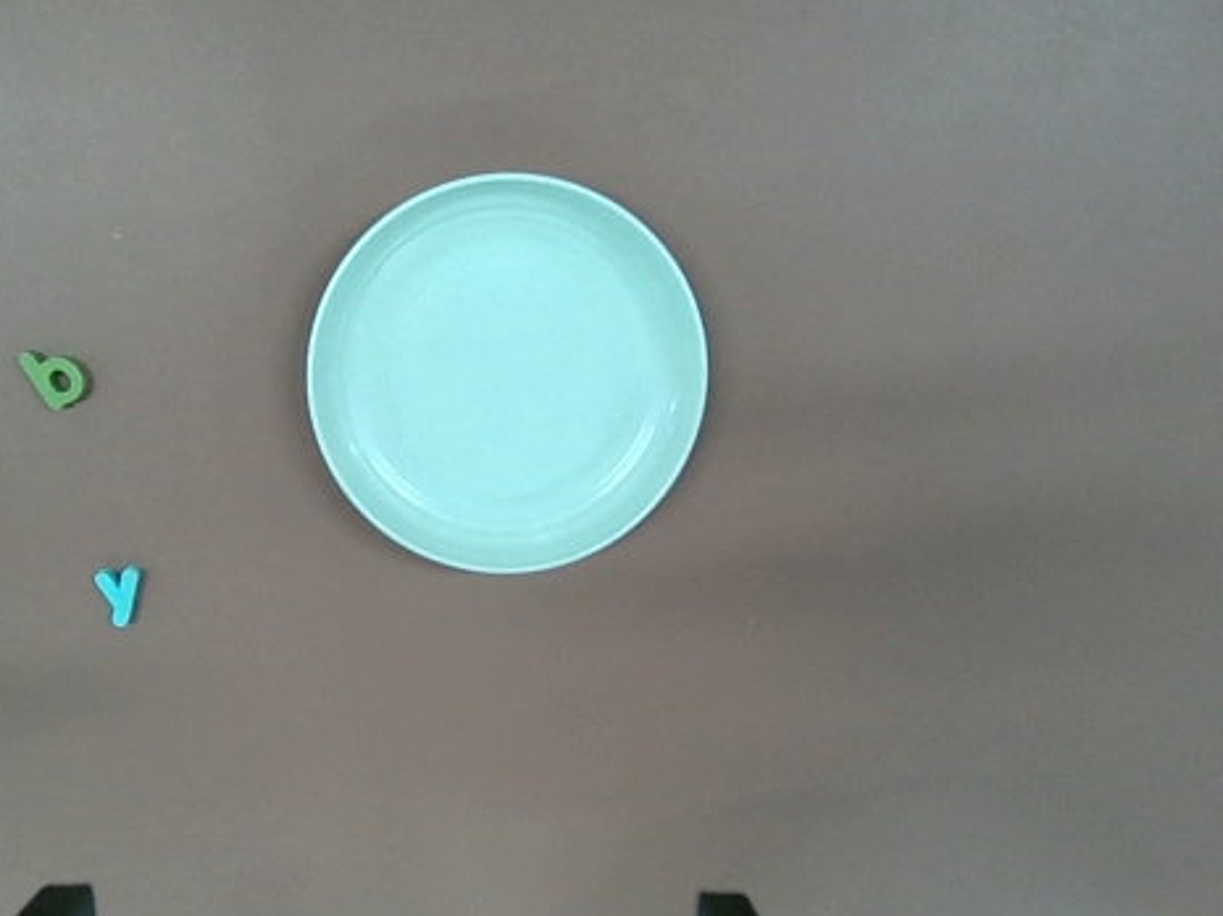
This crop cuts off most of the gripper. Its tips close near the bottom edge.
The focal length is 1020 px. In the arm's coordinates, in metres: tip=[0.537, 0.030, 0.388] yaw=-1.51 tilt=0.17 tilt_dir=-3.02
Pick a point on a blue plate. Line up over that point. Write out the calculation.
Blue plate: pixel (508, 335)
Where the gripper would land: (435, 451)
Offset right in the picture ≈ 0.039 m
Offset up in the picture ≈ 0.060 m
Picture right, in the arm's axes = (cos(yaw), sin(yaw)) = (cos(-1.51), sin(-1.51)) = (0.061, -0.998)
Picture up, in the arm's axes = (-sin(yaw), cos(yaw)) = (0.998, 0.061)
Move = offset right × picture right + offset up × picture up = 0.039 × (0.061, -0.998) + 0.060 × (0.998, 0.061) = (0.062, -0.035) m
New position = tip + move = (0.537, 0.030) + (0.062, -0.035) = (0.599, -0.005) m
Length of the move = √(0.062² + (-0.035)²) = 0.071 m
Lined up to begin with (within 0.02 m)? 0.071 ≥ 0.02, so no
